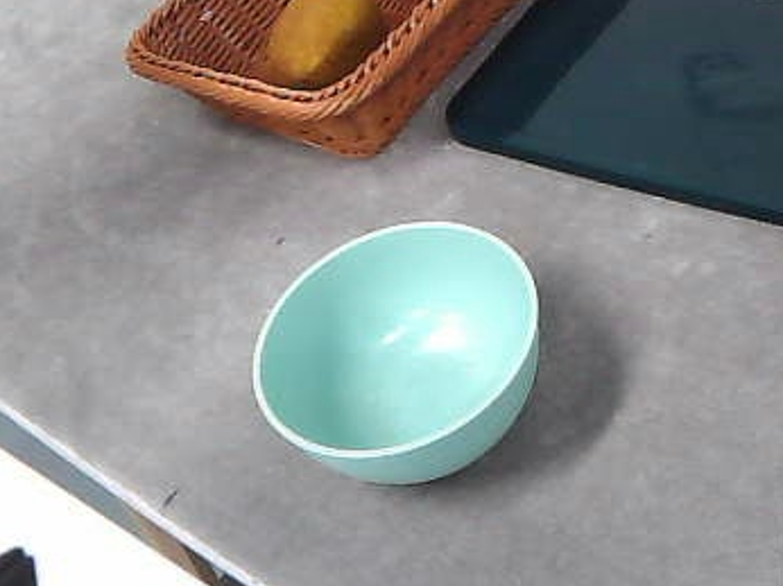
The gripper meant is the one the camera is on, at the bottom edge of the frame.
Lining up the fingers on the plate seen at (x=754, y=89) means moving them 16.8 cm right and 0.1 cm up.
The distance from the fingertips to the empty mint-green bowl seen at (x=397, y=354) is 34.2 cm.
The plate seen at (x=754, y=89) has a depth from the camera of 50.2 cm.
